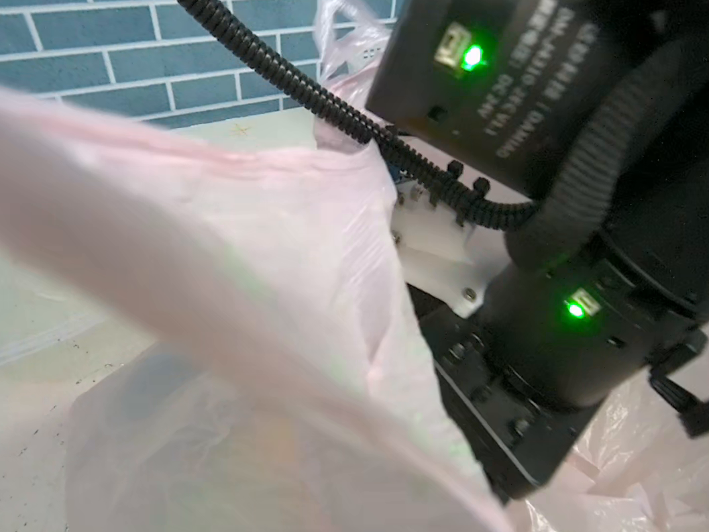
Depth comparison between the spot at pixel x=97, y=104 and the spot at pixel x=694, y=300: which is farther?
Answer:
the spot at pixel x=97, y=104
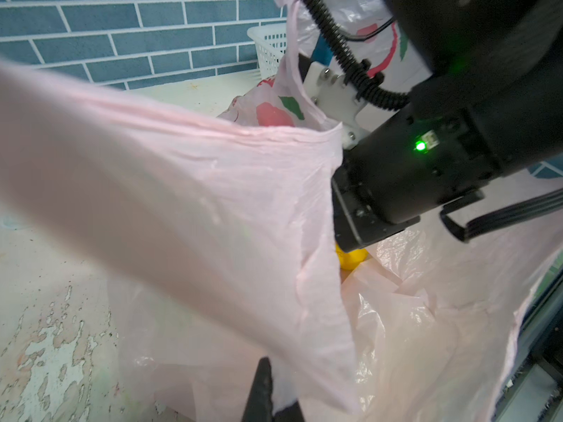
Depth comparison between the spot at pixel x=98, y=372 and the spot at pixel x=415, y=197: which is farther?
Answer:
the spot at pixel x=98, y=372
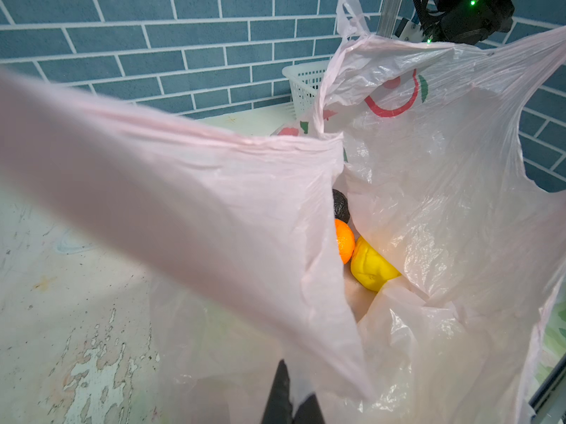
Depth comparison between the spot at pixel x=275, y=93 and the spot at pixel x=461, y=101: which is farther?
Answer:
the spot at pixel x=275, y=93
